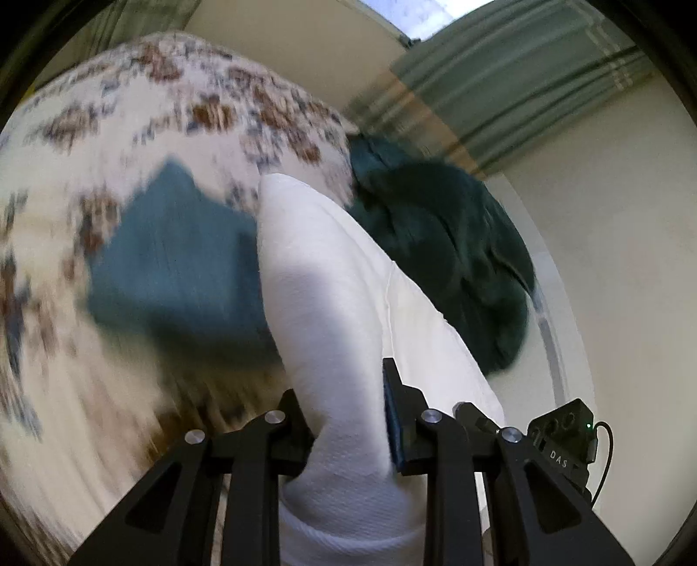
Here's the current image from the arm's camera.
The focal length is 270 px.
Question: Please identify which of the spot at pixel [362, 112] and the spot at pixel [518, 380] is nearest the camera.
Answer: The spot at pixel [518, 380].

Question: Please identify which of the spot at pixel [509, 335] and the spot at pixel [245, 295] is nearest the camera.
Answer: The spot at pixel [245, 295].

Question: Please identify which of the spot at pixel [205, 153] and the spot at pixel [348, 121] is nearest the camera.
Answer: The spot at pixel [205, 153].

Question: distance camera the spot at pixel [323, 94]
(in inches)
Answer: 42.4 inches.

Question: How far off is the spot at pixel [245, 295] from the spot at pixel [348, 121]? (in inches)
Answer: 42.2 inches.

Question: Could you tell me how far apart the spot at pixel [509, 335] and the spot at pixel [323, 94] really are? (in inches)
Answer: 55.0 inches.

